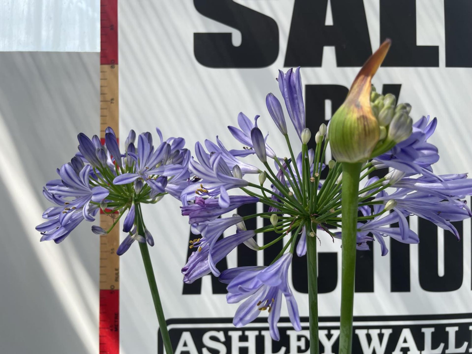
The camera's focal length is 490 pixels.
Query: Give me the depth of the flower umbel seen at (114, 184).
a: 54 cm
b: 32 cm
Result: a
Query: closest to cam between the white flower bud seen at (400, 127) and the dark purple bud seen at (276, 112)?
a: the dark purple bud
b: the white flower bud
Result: b
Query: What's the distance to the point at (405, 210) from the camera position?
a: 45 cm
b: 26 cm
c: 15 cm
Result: a
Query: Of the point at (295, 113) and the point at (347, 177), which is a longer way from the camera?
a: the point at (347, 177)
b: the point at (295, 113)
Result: b
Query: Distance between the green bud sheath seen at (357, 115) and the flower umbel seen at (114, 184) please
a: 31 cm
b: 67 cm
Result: a
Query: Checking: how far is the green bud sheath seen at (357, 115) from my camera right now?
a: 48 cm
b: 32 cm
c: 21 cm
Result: b
